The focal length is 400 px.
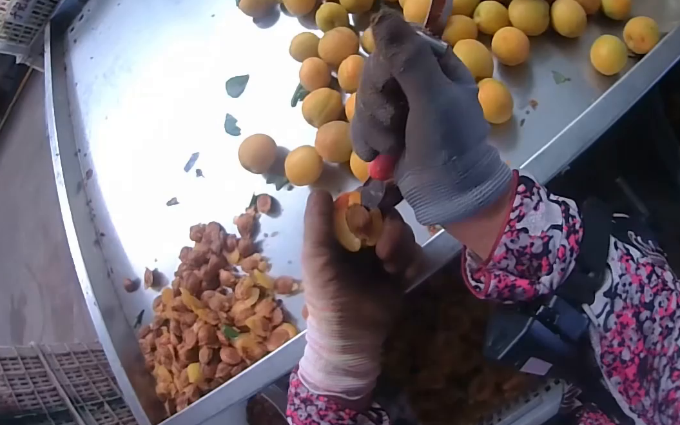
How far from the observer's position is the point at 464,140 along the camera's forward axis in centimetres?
18.8

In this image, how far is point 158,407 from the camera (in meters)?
0.450

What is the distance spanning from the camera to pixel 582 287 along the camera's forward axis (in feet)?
0.649

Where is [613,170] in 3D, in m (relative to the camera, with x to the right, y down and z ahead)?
(0.420, -0.061, 0.501)

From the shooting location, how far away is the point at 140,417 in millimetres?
420

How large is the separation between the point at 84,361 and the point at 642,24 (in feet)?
4.629

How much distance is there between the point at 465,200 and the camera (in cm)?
20.3

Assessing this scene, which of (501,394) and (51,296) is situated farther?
(51,296)

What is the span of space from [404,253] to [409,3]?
0.265 meters

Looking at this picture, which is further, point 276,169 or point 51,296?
point 51,296

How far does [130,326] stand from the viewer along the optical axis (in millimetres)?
505

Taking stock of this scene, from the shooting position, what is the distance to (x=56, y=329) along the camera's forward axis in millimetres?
1201

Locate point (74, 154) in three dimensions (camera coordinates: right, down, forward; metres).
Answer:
(-0.494, -0.100, 0.605)

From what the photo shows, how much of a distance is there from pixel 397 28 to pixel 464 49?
22.2 centimetres

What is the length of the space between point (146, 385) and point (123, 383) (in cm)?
4.5

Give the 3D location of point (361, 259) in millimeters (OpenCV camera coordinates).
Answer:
(15, 33, 277)

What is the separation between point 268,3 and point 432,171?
42.0 cm

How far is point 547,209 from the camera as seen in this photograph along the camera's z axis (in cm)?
19.8

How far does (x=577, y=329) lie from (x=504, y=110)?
0.234 meters

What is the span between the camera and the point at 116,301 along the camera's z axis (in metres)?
0.521

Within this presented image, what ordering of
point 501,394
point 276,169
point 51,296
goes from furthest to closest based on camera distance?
point 51,296 > point 501,394 > point 276,169

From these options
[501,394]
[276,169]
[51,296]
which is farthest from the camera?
[51,296]
